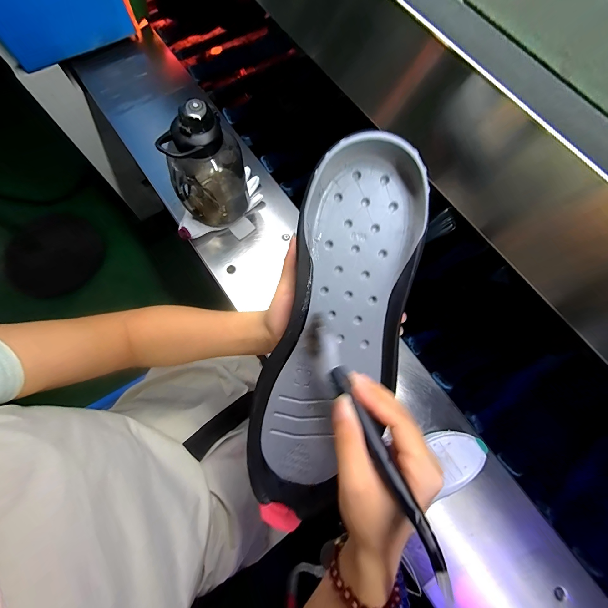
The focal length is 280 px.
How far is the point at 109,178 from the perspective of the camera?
40.22 inches

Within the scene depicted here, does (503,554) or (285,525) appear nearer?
(285,525)

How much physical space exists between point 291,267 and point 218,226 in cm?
39.1

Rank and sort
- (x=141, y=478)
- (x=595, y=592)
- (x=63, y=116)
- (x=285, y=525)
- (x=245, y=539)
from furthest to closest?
(x=63, y=116) → (x=595, y=592) → (x=245, y=539) → (x=285, y=525) → (x=141, y=478)

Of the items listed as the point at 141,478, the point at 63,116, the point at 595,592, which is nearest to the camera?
the point at 141,478

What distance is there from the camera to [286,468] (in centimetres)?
27.9

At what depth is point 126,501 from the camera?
20.6cm

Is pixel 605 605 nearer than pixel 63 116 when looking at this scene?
Yes

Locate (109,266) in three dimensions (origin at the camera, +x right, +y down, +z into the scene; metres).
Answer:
(-0.946, -0.183, 1.383)

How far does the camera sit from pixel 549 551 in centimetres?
45.2

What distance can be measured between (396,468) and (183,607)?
190 millimetres

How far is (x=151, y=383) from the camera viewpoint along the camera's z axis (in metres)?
0.463

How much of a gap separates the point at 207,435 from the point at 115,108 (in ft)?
2.598

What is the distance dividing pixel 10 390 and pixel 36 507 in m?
0.088

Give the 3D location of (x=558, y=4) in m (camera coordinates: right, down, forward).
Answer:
(0.203, -0.239, 0.227)

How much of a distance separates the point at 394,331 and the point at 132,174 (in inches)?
47.17

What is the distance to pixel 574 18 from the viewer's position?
0.224 metres

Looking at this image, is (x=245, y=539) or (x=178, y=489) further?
(x=245, y=539)

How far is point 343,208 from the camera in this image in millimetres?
256

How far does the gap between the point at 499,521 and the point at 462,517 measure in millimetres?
58

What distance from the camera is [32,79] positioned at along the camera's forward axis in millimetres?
698

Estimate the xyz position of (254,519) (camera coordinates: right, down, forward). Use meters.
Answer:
(-0.066, 0.283, 0.373)

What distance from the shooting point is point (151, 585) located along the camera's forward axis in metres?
0.191
